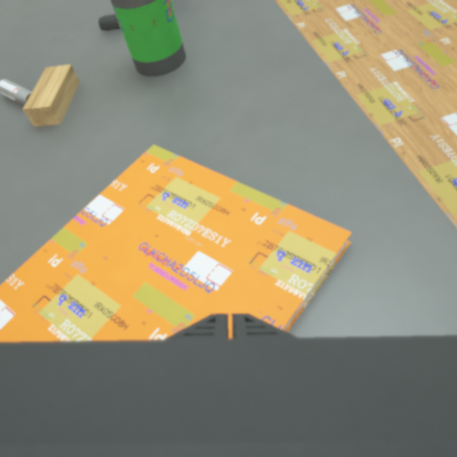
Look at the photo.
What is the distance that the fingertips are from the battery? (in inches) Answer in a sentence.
Measured at the fingertips, my distance to the battery is 14.3 inches.
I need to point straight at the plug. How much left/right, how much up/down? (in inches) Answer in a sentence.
To line the gripper up with the plug, it should move 4.9 inches left and 6.8 inches up.
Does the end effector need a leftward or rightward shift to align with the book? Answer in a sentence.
The book lies to the gripper's left.
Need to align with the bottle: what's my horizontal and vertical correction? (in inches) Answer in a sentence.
Depth aside, aligning with the bottle needs a move of 2.6 inches left and 5.5 inches up.
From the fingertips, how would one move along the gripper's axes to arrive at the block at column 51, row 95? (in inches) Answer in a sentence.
From the current fingertip position, the block at column 51, row 95 is reached by moving 6.0 inches left, 3.6 inches up and 10.2 inches forward.
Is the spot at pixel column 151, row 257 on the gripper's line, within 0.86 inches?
no
